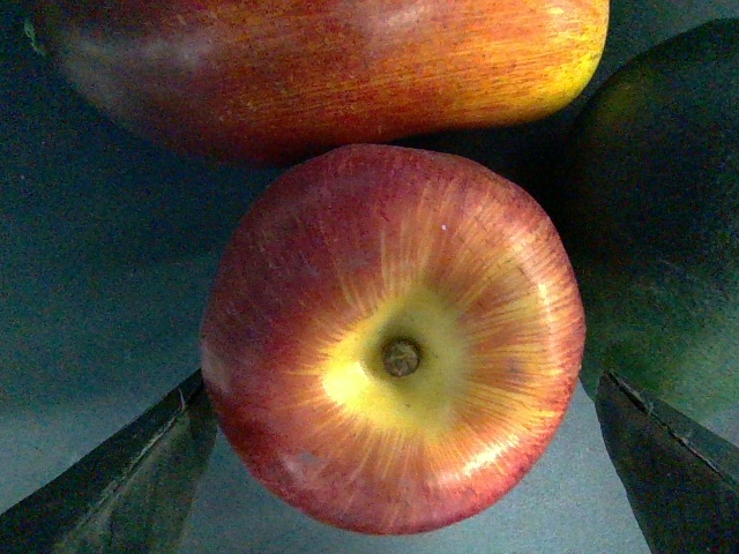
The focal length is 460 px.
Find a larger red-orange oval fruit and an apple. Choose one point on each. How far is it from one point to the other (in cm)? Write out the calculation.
Larger red-orange oval fruit: at (323, 68), depth ≈ 7.9 cm
Apple: at (393, 342), depth ≈ 7.7 cm
Offset across the image ≈ 4.8 cm
Depth offset = 7.9 − 7.7 = 0.2 cm
Total distance = √(offset across the image² + depth offset²) = √(4.8² + 0.2²) = 4.8 cm
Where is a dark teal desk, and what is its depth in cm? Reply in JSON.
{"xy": [92, 253], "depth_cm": 13.9}
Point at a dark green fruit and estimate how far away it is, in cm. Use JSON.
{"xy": [665, 221], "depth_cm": 8.5}
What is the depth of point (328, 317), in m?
0.071
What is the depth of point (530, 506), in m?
0.155
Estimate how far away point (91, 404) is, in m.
0.147
